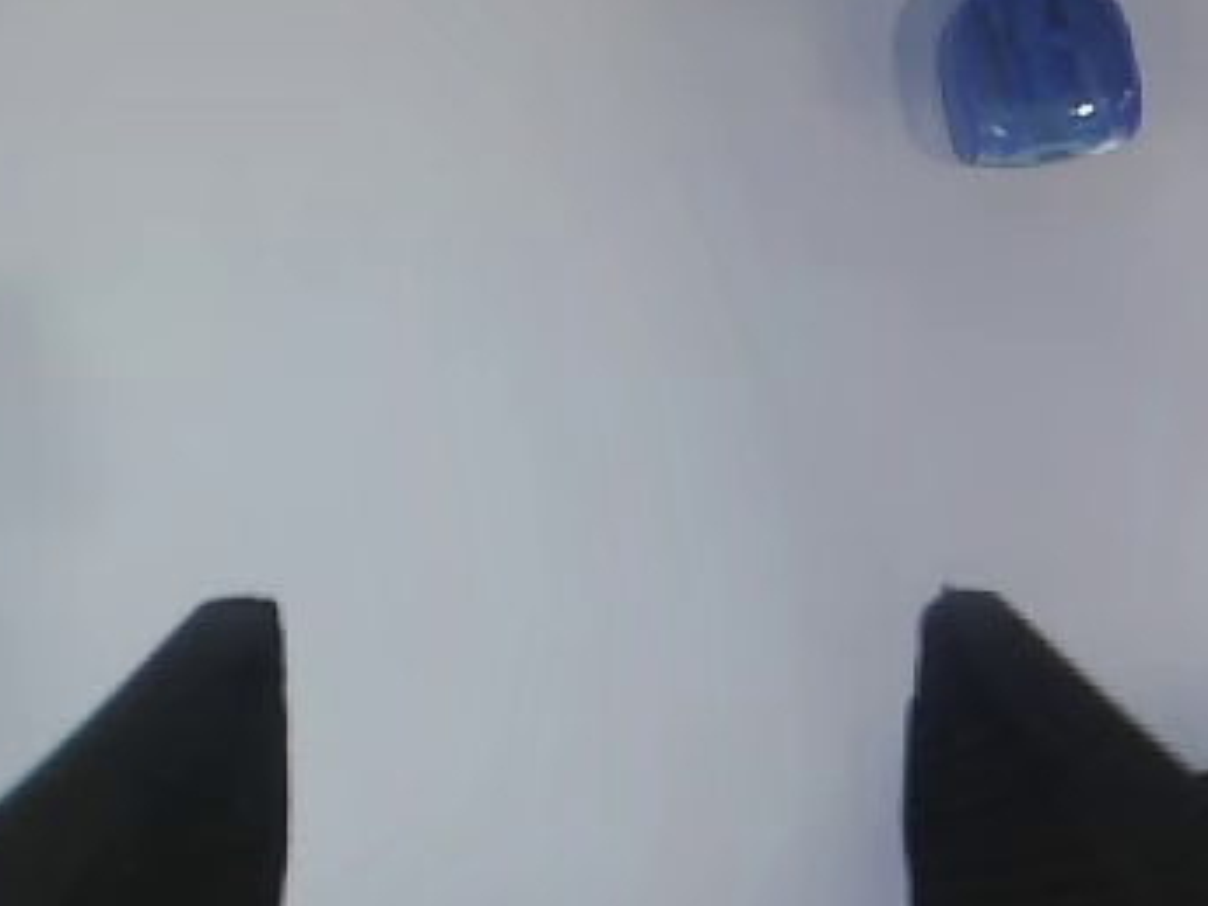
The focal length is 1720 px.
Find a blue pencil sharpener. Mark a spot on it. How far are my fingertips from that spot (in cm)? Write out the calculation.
Where the fingertips would meet: pixel (600, 720), depth ~ 12.0 cm
Blue pencil sharpener: pixel (1034, 57), depth ~ 34.1 cm
Ahead = object depth - fingertip depth = 34.1 - 12.0 = 22.1 cm
Right of the fingertips ~ 9.0 cm
Down from the fingertips ~ -7.3 cm
Distance = sqrt(ahead**2 + right**2 + down**2) = sqrt(22.1**2 + 9.0**2 + (-7.3)**2) = 25.0 cm
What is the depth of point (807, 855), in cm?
34.6
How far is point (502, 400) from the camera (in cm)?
35.7
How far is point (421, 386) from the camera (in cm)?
35.8
